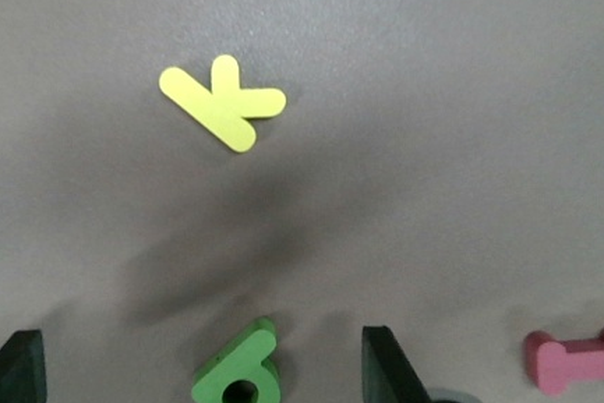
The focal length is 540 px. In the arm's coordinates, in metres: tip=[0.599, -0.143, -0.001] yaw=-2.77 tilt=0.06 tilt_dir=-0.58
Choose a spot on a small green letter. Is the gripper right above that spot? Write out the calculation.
Small green letter: pixel (239, 382)
Going straight down, the gripper lands at: (205, 329)
Offset right in the picture ≈ 0.010 m
Offset up in the picture ≈ -0.019 m
Picture right, in the arm's axes = (cos(yaw), sin(yaw)) = (cos(-2.77), sin(-2.77)) = (-0.932, -0.363)
Picture up, in the arm's axes = (-sin(yaw), cos(yaw)) = (0.363, -0.932)
Move = offset right * picture right + offset up * picture up = 0.010 * (-0.932, -0.363) + (-0.019) * (0.363, -0.932) = (-0.016, 0.014) m
Target = tip + move = (0.599, -0.143) + (-0.016, 0.014) = (0.583, -0.129) m
Distance to move = sqrt((-0.016)^2 + 0.014^2) = 0.021 m
Lined up (within 0.02 m)? 0.021 >= 0.02, so no
